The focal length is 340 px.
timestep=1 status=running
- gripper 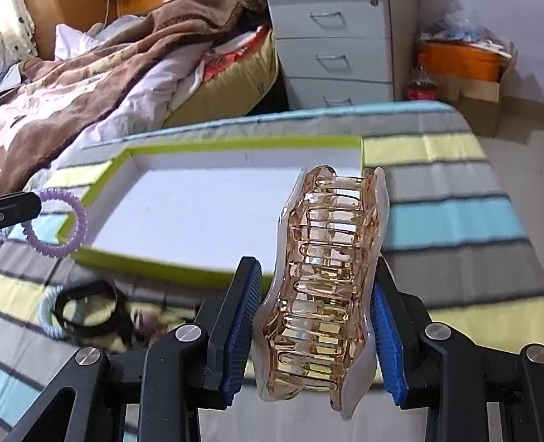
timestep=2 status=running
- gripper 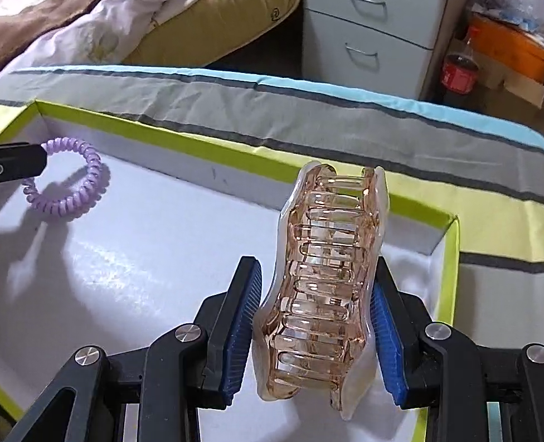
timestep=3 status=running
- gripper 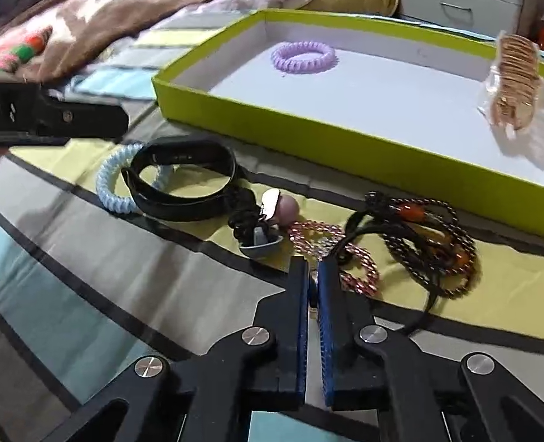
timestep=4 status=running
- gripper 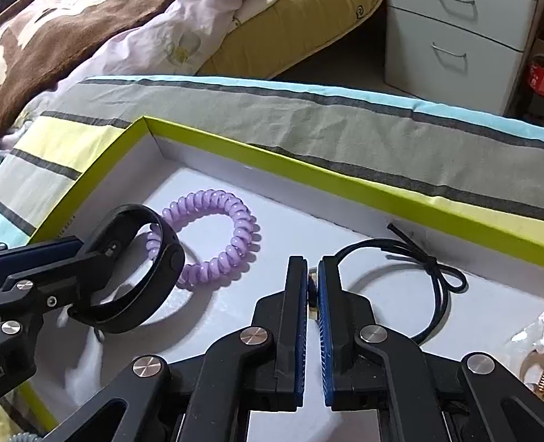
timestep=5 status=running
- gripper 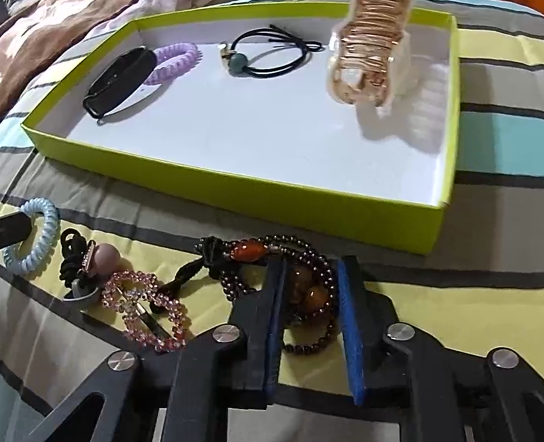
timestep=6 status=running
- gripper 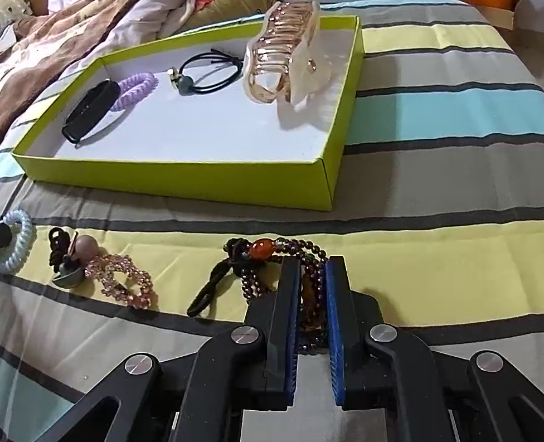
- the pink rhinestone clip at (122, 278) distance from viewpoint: 0.168 meters
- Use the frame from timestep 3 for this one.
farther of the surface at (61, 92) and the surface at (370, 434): the surface at (61, 92)
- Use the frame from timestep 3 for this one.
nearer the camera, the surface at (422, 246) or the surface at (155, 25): the surface at (422, 246)
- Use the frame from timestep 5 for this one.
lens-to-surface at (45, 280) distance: 0.159 meters
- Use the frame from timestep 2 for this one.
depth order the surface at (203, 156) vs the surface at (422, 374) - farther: the surface at (203, 156)
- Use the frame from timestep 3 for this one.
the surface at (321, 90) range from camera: 0.235 meters
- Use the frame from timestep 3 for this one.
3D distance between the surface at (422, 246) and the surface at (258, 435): 0.105 meters
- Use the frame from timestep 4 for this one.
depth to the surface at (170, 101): 0.236 meters
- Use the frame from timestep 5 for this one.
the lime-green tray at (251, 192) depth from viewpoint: 0.127 meters
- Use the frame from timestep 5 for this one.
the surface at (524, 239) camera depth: 0.113 meters
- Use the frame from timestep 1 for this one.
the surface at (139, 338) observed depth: 0.222 meters
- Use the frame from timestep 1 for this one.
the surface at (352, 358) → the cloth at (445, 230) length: 0.190 meters
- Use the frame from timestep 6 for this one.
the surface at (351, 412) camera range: 0.107 meters
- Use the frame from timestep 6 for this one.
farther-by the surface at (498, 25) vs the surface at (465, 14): 0.494 meters
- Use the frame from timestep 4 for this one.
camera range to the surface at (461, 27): 0.623 meters
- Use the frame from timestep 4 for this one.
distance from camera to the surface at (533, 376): 0.089 meters
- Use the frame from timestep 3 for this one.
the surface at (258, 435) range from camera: 0.112 meters
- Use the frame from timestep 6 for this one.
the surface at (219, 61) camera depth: 0.268 meters
